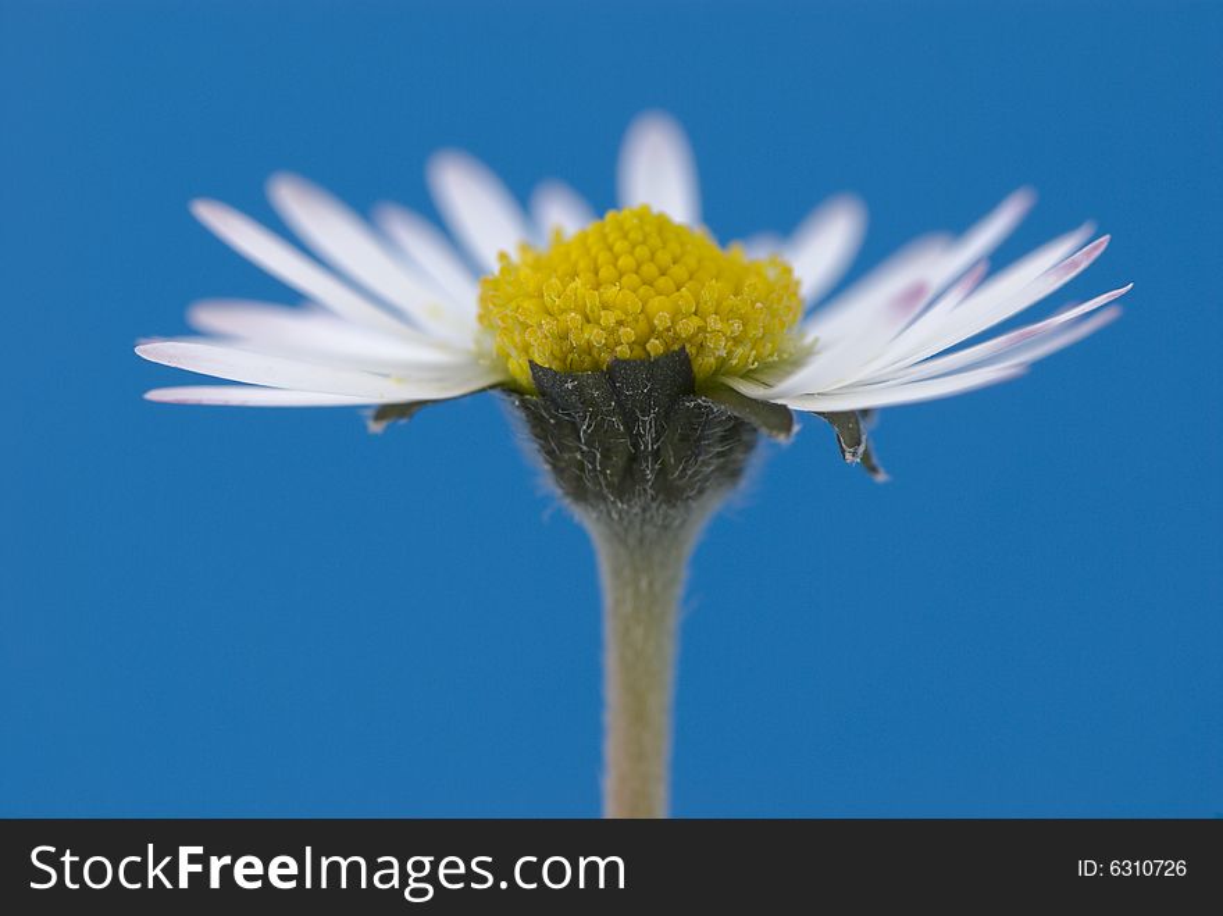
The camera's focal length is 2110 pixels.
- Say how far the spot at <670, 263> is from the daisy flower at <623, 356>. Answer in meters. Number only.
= 0.003
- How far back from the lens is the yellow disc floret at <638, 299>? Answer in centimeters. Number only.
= 4.8
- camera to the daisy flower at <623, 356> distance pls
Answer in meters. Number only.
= 0.047
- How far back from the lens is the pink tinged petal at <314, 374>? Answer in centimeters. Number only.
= 4.7
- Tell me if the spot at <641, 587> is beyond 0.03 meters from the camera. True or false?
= true
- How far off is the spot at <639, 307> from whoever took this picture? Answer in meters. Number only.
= 0.048
